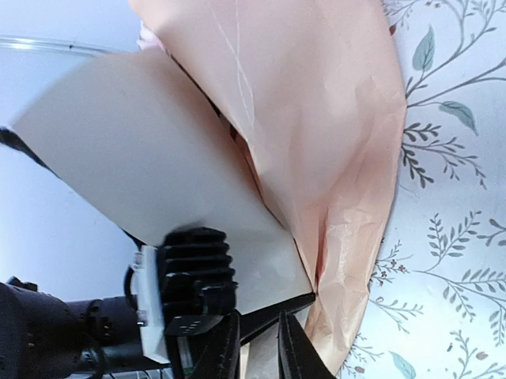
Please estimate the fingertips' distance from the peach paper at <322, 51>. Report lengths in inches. From the fingertips, the distance to the peach paper comes to 5 inches.
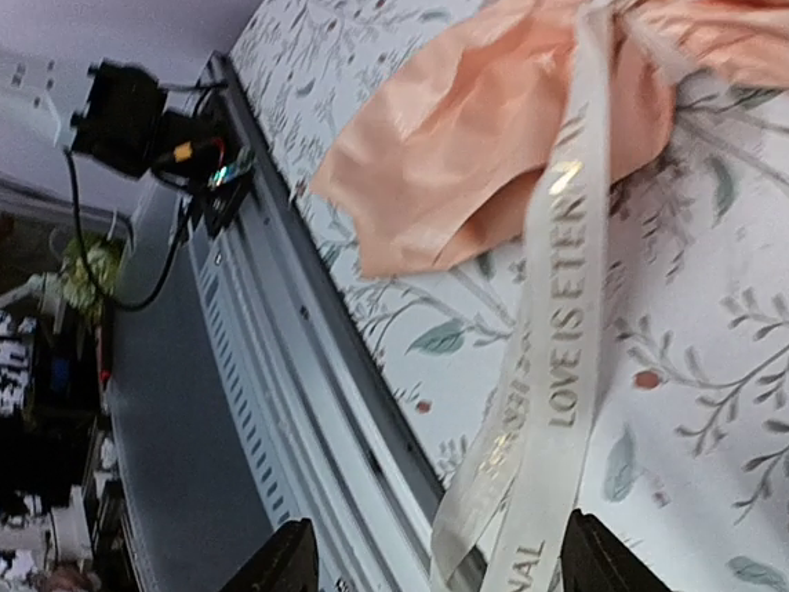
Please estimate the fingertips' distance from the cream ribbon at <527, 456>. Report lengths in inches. From the fingertips, the distance to the cream ribbon at <527, 456> comes to 4 inches.
